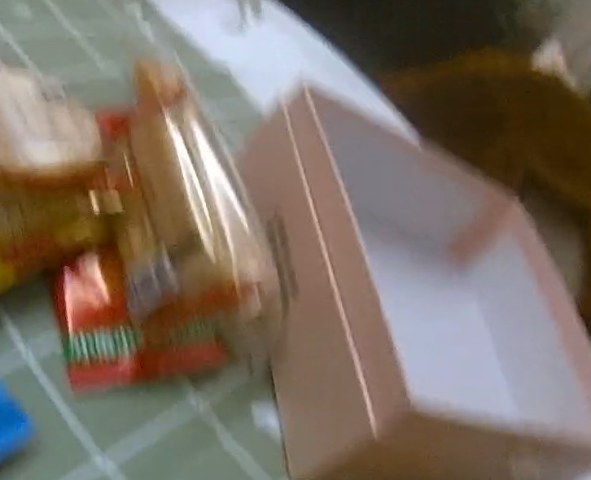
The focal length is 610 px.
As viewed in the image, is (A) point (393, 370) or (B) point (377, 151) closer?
(A) point (393, 370)

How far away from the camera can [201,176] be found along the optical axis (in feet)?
0.767

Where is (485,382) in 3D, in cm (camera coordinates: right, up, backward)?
(12.3, -8.6, -36.8)

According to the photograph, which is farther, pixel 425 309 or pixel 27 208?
pixel 425 309

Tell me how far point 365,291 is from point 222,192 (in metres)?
0.066

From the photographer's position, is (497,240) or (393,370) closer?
(393,370)

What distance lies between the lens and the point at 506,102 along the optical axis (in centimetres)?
79.7

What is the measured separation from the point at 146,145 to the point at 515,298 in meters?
0.276

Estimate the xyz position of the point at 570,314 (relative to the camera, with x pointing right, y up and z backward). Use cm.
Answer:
(17.6, -4.0, -36.0)

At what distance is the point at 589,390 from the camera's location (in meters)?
0.329

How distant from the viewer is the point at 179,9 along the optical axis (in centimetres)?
46.0

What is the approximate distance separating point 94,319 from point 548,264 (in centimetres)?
29.8

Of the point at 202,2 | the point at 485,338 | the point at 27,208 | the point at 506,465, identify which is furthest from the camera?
the point at 202,2

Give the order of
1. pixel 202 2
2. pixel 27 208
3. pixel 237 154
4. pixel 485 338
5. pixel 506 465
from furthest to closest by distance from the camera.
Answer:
pixel 202 2, pixel 485 338, pixel 237 154, pixel 506 465, pixel 27 208

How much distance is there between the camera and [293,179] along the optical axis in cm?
29.4

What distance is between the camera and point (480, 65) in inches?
31.69

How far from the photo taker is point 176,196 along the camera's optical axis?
22.4 centimetres

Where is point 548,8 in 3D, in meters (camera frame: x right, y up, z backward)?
(0.895, 0.837, -1.908)

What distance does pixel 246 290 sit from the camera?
8.50 inches

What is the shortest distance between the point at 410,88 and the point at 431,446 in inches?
27.23

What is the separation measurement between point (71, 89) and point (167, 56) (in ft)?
0.325

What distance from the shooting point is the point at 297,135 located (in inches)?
12.07

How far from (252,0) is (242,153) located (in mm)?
264
